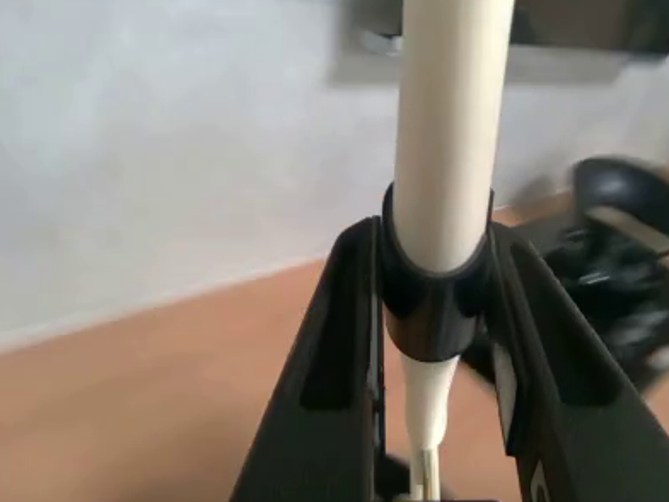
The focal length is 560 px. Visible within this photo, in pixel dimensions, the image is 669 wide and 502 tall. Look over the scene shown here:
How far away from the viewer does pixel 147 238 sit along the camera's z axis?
0.708 meters

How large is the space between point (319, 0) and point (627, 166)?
74.5 cm

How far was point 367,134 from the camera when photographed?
34.15 inches

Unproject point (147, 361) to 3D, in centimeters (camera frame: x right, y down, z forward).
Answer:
(-21.8, 13.0, 67.4)

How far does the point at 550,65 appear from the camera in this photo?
0.958 m

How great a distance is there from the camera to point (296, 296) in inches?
33.20

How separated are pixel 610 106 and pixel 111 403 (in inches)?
44.12

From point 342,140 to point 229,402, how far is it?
0.412m

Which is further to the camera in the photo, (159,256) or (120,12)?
(159,256)

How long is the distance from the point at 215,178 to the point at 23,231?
0.720ft

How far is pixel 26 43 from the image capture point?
1.678 feet

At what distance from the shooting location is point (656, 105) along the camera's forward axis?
1322 mm

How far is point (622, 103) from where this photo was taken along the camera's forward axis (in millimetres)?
1205

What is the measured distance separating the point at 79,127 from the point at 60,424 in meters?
0.297

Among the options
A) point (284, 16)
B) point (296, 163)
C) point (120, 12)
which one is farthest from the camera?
point (296, 163)

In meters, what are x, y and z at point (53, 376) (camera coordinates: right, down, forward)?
(-0.305, 0.137, 0.634)

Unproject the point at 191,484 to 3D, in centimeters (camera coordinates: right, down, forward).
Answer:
(-13.6, 22.5, 54.4)

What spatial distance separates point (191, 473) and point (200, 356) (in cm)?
16.8

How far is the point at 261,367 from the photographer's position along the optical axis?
2.284ft

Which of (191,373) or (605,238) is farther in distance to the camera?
(605,238)

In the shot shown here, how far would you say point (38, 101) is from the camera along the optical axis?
0.544 metres

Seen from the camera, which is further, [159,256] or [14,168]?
[159,256]

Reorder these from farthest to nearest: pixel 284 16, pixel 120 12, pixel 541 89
pixel 541 89 → pixel 284 16 → pixel 120 12
